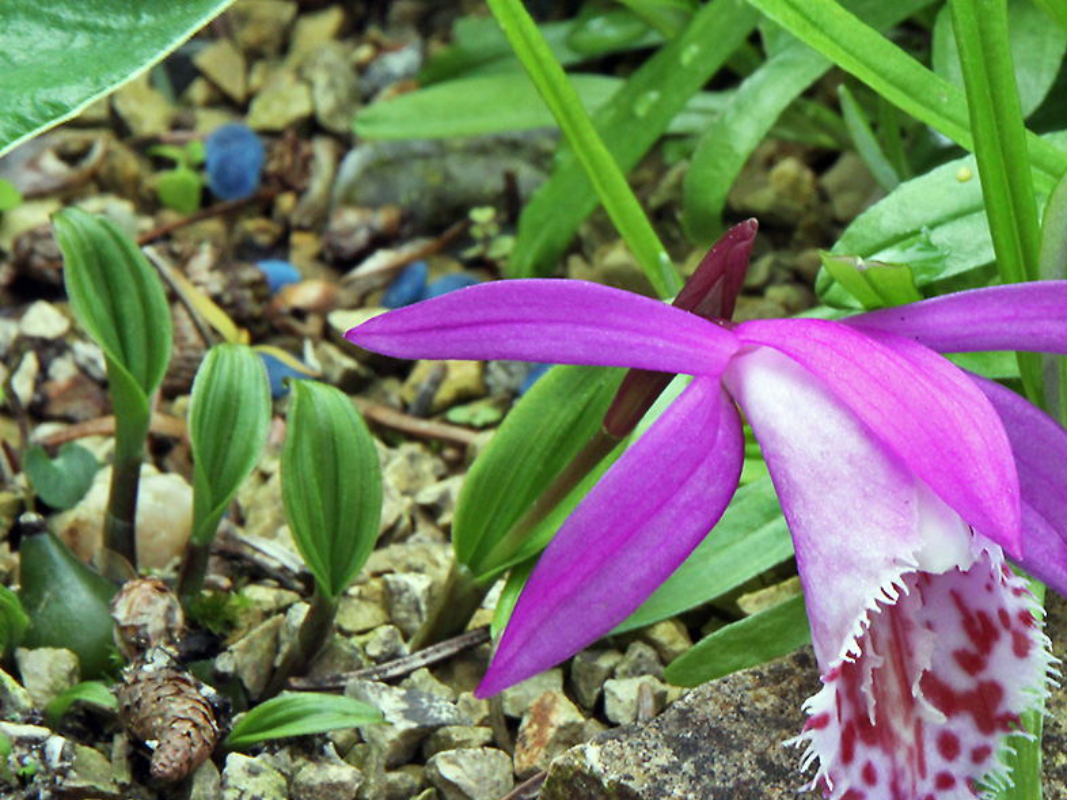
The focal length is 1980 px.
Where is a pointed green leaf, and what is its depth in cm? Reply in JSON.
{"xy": [117, 317], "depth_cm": 23.7}
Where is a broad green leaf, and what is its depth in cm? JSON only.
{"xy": [473, 106], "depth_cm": 31.4}
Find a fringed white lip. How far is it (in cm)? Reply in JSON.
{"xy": [892, 621], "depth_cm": 19.5}
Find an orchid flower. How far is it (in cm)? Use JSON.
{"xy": [850, 504], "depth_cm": 18.8}
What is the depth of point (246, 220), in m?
0.34
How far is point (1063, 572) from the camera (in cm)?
19.9
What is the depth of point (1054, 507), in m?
0.20
